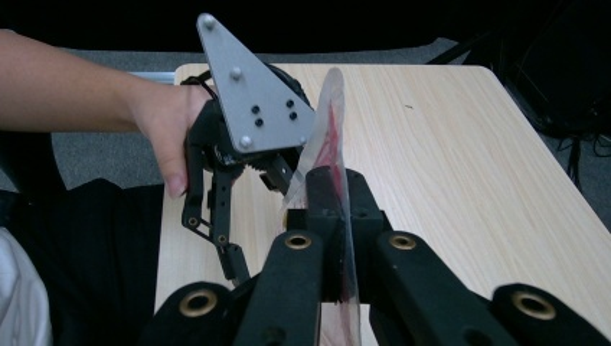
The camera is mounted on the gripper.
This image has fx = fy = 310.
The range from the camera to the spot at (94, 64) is 27.6 cm.
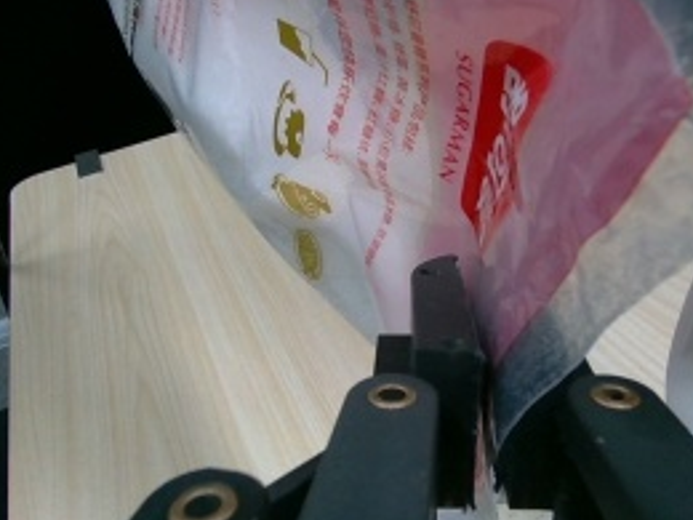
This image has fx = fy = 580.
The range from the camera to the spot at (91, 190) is 52.1 cm.
